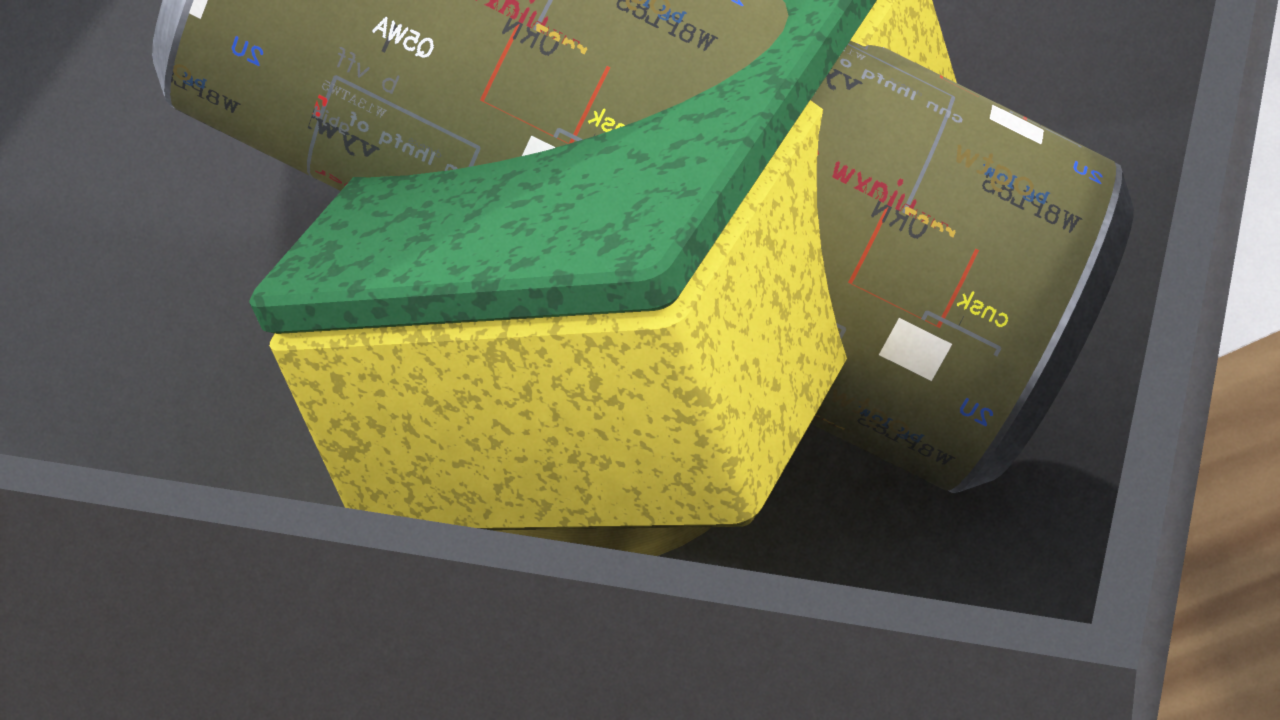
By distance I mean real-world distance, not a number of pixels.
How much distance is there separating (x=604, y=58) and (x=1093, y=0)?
0.562 ft

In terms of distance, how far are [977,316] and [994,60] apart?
0.140m

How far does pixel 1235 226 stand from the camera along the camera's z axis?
16.74 inches

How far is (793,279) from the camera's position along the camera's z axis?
353 mm

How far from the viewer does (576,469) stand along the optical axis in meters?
0.346

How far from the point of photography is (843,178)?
36.1 centimetres

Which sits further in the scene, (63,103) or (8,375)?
(63,103)

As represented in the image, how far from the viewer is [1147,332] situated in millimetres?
431

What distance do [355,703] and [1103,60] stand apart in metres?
0.227

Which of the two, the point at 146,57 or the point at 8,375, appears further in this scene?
the point at 146,57

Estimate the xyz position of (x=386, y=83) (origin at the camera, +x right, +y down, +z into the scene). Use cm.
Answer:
(-3.4, -3.7, 36.2)

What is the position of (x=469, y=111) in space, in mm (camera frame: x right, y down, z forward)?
(-23, -34, 361)

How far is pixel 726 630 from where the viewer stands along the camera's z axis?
29.4 centimetres

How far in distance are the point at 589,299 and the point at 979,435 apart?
0.068 m

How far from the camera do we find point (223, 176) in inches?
18.75

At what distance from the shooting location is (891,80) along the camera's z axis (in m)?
0.370

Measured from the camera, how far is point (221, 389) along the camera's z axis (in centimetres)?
43.3

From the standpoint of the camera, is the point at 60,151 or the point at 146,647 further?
the point at 60,151

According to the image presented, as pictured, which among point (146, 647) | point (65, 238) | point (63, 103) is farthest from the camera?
point (63, 103)

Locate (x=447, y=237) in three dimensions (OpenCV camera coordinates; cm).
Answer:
(-2.5, -1.6, 34.9)

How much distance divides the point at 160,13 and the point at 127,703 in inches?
3.85

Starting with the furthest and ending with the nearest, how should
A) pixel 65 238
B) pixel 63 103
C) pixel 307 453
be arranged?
pixel 63 103
pixel 65 238
pixel 307 453

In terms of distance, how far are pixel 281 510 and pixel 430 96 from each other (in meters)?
0.078
